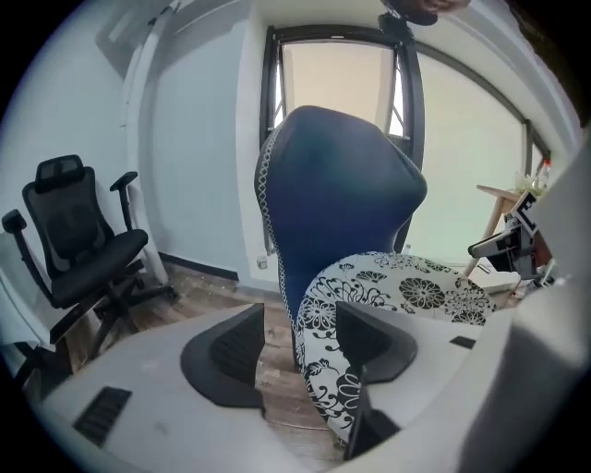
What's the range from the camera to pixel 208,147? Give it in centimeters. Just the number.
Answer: 55.6
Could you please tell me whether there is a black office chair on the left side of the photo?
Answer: Yes, there is a black office chair on the left.
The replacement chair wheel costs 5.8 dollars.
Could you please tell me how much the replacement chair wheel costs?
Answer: 5.8 dollars.
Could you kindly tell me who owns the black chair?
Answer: I'm sorry, but I can't tell who owns it from the photo.
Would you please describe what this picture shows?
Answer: It is a wide-angle view, past a gripper's dark fingers, of a room with a wooden-looking floor, pale walls, a black office chair, a dark blue high-backed seat and a white surface with a black floral pattern.
